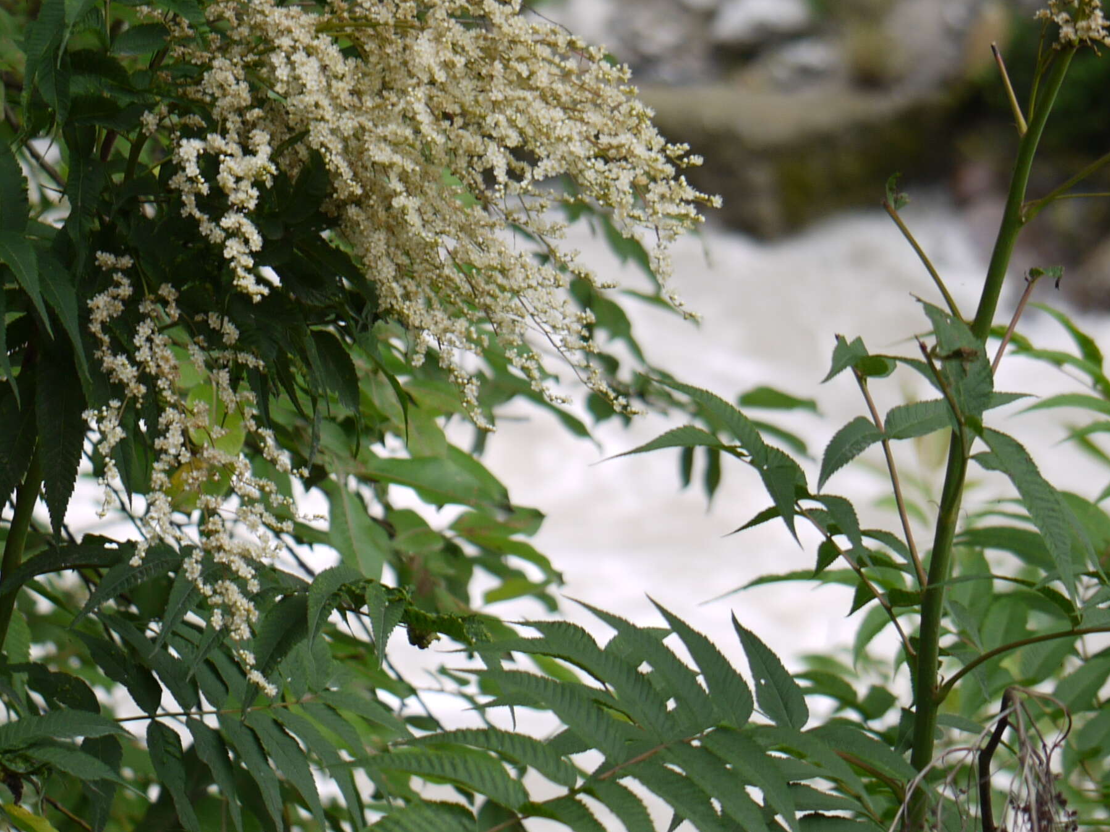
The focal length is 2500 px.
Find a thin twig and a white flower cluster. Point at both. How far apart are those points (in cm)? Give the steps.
Thin twig: at (893, 478), depth ≈ 141.8 cm
White flower cluster: at (401, 201), depth ≈ 128.2 cm
Offset across the image ≈ 32.7 cm
Depth offset = 141.8 - 128.2 = 13.6 cm
Distance = √(offset across the image² + depth offset²) = √(32.7² + 13.6²) = 35.4 cm
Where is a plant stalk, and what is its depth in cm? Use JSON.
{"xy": [948, 527], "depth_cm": 144.6}
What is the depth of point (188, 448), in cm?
134.4
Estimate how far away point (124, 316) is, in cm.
138.3
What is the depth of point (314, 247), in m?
1.398
